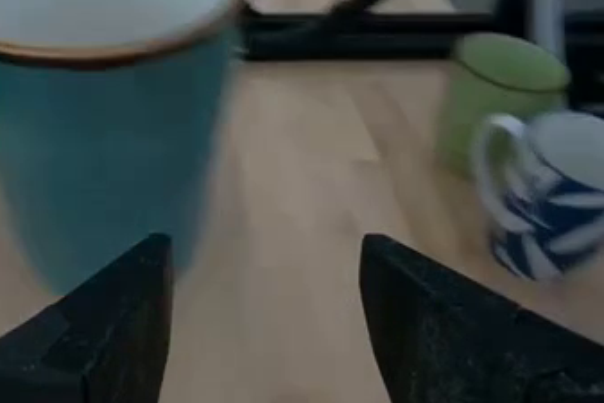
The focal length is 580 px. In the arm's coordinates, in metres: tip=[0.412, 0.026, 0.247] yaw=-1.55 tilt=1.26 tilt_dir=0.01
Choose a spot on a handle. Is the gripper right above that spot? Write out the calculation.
Handle: at (500, 122)
Going straight down, the gripper lands: below the picture
Error right in the picture ≈ 0.190 m
Error up in the picture ≈ 0.271 m
Picture right, in the arm's axes = (cos(yaw), sin(yaw)) = (cos(-1.55), sin(-1.55)) = (0.021, -1.000)
Picture up, in the arm's axes = (-sin(yaw), cos(yaw)) = (1.000, 0.021)
Move = error right × picture right + error up × picture up = 0.190 × (0.021, -1.000) + 0.271 × (1.000, 0.021) = (0.275, -0.184) m
New position = tip + move = (0.412, 0.026) + (0.275, -0.184) = (0.687, -0.158) m
Distance to move = √(0.275² + (-0.184)²) = 0.331 m
Lined up (within 0.02 m)? 0.331 ≥ 0.02, so no
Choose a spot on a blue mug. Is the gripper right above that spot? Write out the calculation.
Blue mug: at (585, 171)
Going straight down, the gripper lands: below the picture
Error right in the picture ≈ 0.217 m
Error up in the picture ≈ 0.209 m
Picture right, in the arm's axes = (cos(yaw), sin(yaw)) = (cos(-1.55), sin(-1.55)) = (0.021, -1.000)
Picture up, in the arm's axes = (-sin(yaw), cos(yaw)) = (1.000, 0.021)
Move = error right × picture right + error up × picture up = 0.217 × (0.021, -1.000) + 0.209 × (1.000, 0.021) = (0.214, -0.213) m
New position = tip + move = (0.412, 0.026) + (0.214, -0.213) = (0.626, -0.187) m
Distance to move = √(0.214² + (-0.213)²) = 0.302 m
Lined up (within 0.02 m)? 0.302 ≥ 0.02, so no
